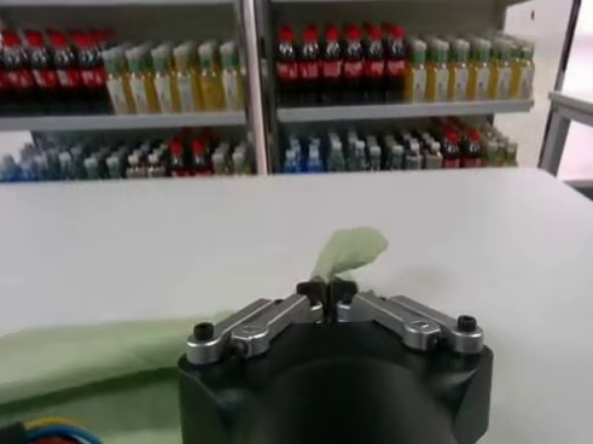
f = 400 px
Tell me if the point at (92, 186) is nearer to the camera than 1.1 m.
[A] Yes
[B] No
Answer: A
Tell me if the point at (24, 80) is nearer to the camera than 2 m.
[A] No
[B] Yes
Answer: B
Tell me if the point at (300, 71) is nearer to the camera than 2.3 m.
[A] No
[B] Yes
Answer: B
